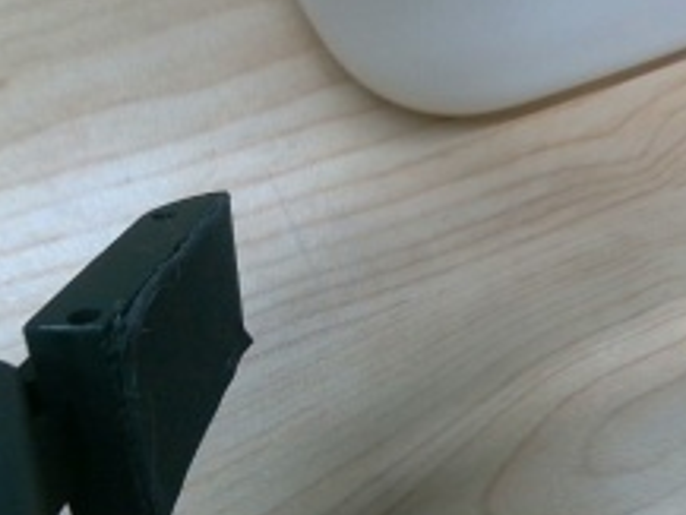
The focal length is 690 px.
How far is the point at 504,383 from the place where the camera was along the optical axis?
138 mm

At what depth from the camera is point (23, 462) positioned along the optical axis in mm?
65

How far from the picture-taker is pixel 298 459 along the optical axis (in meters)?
0.134

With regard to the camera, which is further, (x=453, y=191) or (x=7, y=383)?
(x=453, y=191)

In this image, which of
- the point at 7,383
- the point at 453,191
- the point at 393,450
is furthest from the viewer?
the point at 453,191

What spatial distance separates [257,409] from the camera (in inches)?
5.43

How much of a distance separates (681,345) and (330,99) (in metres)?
0.098

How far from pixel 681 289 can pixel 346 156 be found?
3.20 inches

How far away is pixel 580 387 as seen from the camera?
137mm

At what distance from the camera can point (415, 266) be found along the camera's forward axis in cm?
14.8

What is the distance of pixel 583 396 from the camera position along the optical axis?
0.136 meters

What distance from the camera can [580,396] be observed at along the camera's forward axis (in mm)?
136

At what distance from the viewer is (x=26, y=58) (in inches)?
6.70

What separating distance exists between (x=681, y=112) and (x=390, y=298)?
0.088 metres

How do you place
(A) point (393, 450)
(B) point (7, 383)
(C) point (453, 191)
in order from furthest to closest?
(C) point (453, 191)
(A) point (393, 450)
(B) point (7, 383)

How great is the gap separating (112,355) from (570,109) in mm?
127

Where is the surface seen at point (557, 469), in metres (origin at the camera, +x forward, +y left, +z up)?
(0.131, -0.042, -0.042)

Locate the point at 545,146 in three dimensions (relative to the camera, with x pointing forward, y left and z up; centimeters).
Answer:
(15.9, -4.8, 2.6)

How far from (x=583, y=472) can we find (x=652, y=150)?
0.259 feet

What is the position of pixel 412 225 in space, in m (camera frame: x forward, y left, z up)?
(0.152, -0.016, 0.007)

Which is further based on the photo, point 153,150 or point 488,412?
point 153,150

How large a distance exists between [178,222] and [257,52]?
0.084m

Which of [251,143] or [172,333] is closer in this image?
[172,333]
